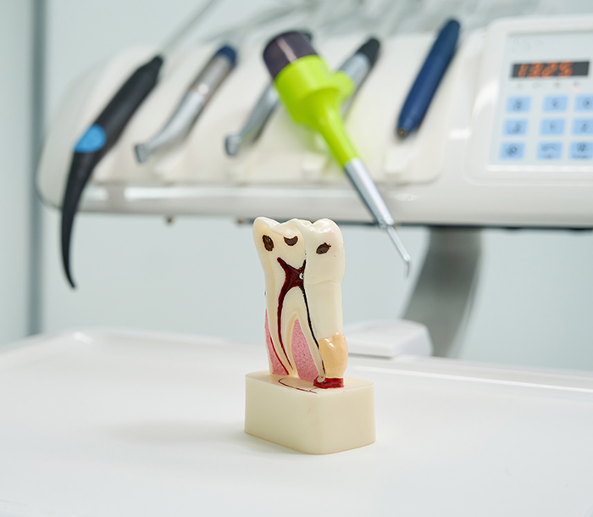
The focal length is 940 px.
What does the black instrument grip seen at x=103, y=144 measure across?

2.2 centimeters

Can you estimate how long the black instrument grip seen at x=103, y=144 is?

18.1 centimeters

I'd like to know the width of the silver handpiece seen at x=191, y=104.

1.8 centimeters

